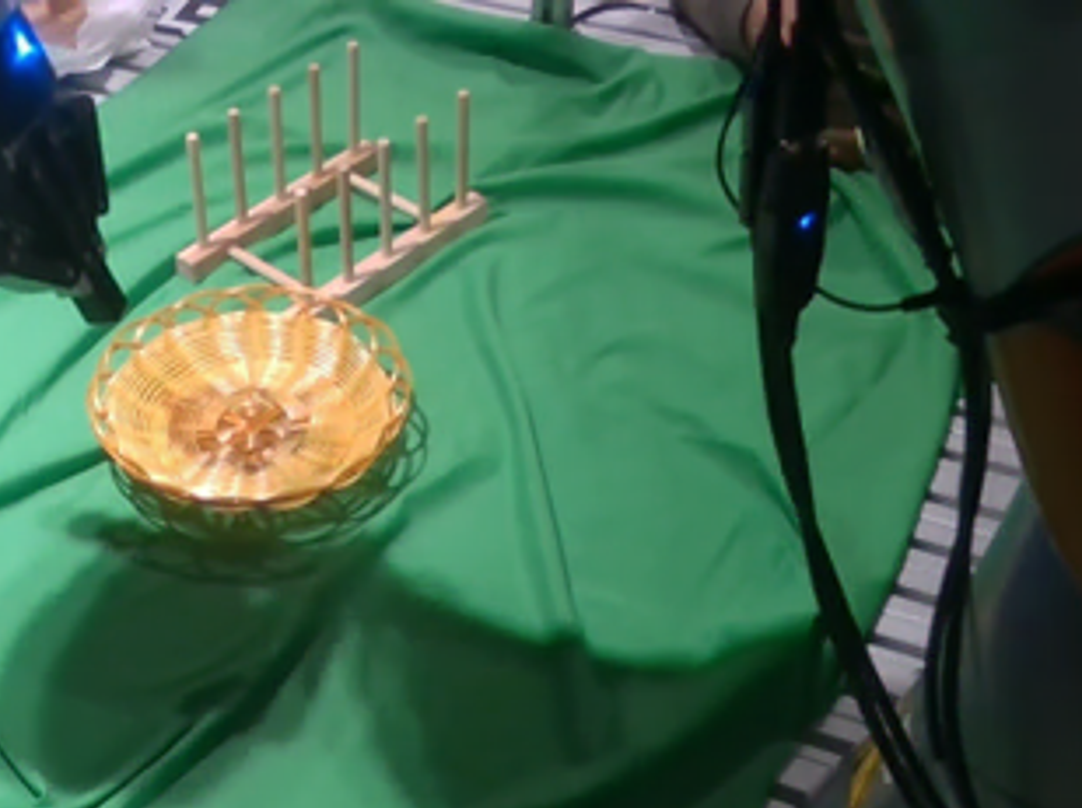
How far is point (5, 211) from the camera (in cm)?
75.3
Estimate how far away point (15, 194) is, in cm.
75.6
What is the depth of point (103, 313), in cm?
83.2
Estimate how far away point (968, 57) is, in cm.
48.5
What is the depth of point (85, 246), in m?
0.821
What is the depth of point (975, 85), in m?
0.488
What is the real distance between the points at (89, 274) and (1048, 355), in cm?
47.2
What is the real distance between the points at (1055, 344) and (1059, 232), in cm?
3.4
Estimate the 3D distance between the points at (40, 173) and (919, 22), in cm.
41.3
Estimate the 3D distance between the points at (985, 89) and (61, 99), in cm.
46.6
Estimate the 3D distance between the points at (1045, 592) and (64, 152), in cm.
48.5
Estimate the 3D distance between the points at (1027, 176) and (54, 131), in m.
0.452
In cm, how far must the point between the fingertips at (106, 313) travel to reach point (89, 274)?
3.7
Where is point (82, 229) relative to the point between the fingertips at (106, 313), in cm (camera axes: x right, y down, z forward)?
-0.8, -3.5, -3.7
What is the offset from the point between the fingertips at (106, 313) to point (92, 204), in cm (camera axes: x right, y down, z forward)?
-0.4, -5.0, -2.7
